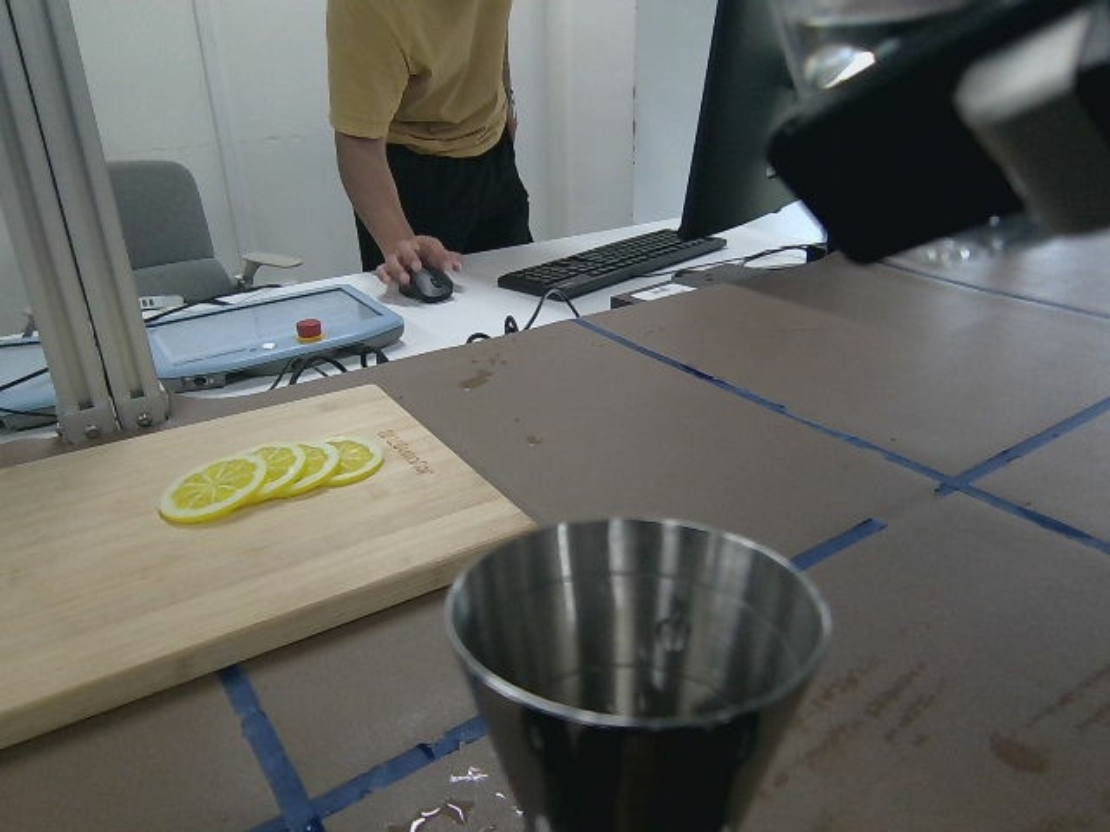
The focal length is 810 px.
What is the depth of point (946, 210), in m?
0.09
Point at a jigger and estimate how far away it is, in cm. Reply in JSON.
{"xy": [642, 657], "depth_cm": 13.6}
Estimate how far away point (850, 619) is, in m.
0.37
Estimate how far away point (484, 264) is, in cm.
140.3
